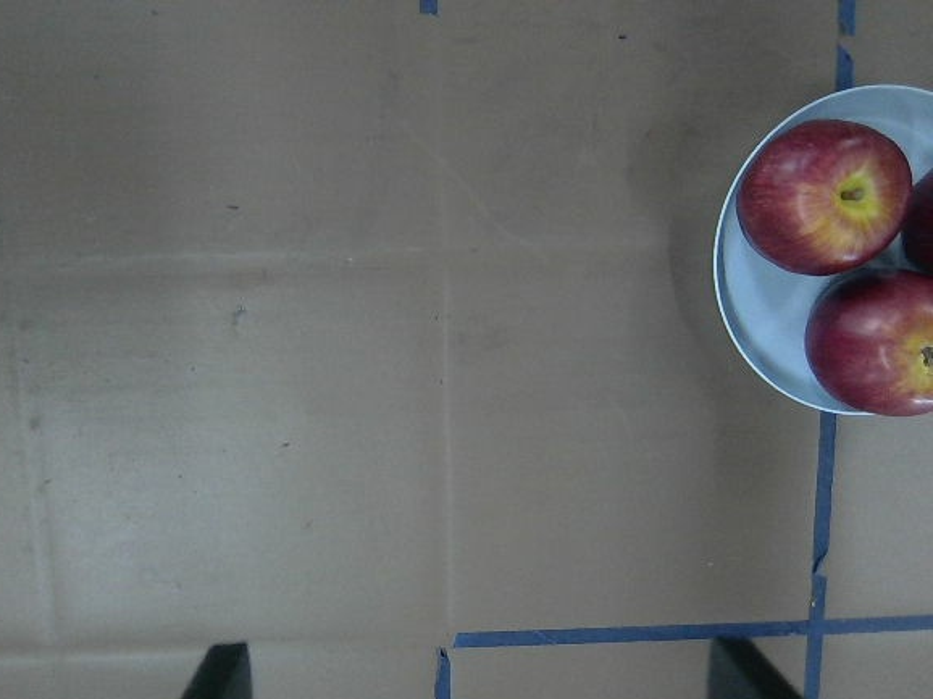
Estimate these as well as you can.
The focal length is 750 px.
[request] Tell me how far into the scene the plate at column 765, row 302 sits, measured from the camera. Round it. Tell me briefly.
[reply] It's roughly 44 cm from the lens.
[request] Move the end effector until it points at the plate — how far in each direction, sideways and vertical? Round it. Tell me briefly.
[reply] Go 19 cm to the right and 8 cm up.
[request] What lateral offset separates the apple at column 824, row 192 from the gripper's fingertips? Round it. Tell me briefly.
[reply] It's 19 cm to the right.
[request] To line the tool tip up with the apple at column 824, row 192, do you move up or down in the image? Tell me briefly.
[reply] The gripper should go up.
